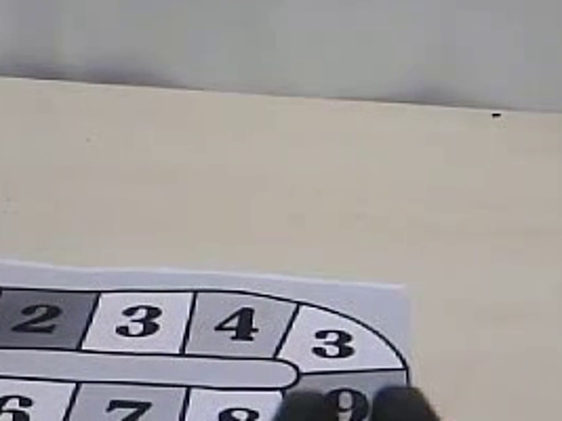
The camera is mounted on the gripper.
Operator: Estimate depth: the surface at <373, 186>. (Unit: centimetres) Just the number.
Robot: 60.8
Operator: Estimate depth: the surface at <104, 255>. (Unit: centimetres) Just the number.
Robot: 52.6
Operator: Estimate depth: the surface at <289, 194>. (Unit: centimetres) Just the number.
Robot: 59.4
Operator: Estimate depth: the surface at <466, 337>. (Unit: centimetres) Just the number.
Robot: 48.3
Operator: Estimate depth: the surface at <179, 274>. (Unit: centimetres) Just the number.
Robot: 51.5
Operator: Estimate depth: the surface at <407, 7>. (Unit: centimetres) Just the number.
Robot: 68.5
